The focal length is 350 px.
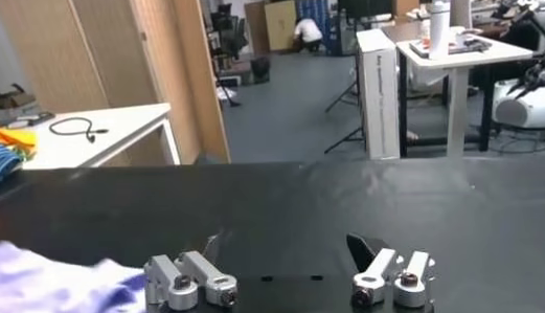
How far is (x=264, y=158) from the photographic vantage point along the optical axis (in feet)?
8.813

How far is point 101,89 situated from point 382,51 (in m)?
1.915

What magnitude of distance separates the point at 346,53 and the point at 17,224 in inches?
245.49

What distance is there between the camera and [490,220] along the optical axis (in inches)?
17.49

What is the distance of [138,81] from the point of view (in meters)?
2.132

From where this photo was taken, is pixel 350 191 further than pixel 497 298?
Yes

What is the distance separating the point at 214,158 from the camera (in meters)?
2.588

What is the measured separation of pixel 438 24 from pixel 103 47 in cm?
190.7

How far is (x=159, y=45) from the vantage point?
2149 mm

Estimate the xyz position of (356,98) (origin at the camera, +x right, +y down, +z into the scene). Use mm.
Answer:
(897, -617, 3725)

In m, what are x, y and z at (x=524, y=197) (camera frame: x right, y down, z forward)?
(0.348, 0.056, 0.475)

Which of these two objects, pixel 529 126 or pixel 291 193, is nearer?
pixel 291 193

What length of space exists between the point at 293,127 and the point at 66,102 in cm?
185.1

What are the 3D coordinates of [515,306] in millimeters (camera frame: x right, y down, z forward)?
(234, 144, 330)

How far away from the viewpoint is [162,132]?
54.22 inches

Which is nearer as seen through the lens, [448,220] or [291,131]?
[448,220]

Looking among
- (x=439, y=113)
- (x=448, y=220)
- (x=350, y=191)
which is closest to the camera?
(x=448, y=220)

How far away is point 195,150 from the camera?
2570 mm

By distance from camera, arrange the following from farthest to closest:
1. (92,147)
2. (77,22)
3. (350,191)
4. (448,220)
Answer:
1. (77,22)
2. (92,147)
3. (350,191)
4. (448,220)

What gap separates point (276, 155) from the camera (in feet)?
8.898

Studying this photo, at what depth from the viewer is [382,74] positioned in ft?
4.033

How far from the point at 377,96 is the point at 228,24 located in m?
4.901

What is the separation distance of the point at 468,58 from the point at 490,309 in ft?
3.685
